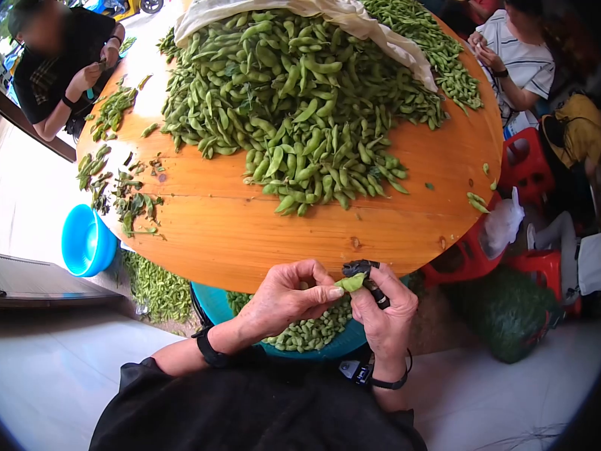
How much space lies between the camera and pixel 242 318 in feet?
0.80

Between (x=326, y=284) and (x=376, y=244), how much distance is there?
11.1 centimetres

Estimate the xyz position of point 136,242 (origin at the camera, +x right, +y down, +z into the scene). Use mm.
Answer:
(-270, 33, 312)

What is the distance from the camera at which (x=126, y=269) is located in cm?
97.8

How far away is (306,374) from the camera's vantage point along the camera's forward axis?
10.75 inches

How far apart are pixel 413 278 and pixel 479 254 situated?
0.47 m

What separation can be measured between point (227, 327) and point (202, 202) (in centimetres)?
18.9

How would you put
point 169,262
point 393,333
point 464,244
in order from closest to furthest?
point 393,333, point 169,262, point 464,244

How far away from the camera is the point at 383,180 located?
34.4 cm

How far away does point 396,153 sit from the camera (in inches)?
13.98

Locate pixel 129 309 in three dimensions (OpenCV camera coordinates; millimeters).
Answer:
(-919, 479, 940)

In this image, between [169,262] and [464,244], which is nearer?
[169,262]

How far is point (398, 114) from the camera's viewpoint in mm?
363

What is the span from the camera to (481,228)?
645mm

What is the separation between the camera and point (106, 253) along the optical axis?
0.87 metres

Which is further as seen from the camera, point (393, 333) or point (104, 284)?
point (104, 284)

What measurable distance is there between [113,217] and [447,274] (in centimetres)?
130.2

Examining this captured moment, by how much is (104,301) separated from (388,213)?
1.28 meters

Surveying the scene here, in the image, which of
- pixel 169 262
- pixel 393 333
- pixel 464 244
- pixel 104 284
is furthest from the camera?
pixel 104 284

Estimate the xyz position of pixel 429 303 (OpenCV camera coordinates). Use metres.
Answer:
(0.718, 0.438, 1.084)

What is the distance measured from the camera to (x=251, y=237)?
12.75 inches

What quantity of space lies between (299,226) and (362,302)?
14.5 cm
